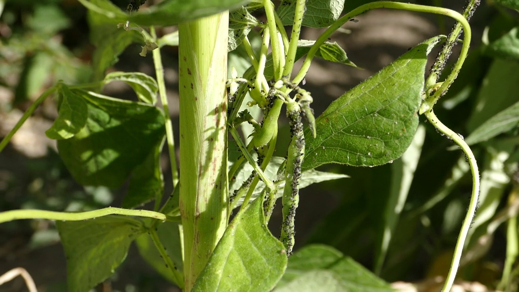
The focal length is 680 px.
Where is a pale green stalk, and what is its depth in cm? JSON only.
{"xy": [203, 138], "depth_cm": 37.1}
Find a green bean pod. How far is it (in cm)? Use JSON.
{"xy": [292, 175], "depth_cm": 35.8}
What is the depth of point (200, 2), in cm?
26.4
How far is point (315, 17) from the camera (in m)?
0.406
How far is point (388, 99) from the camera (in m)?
0.355
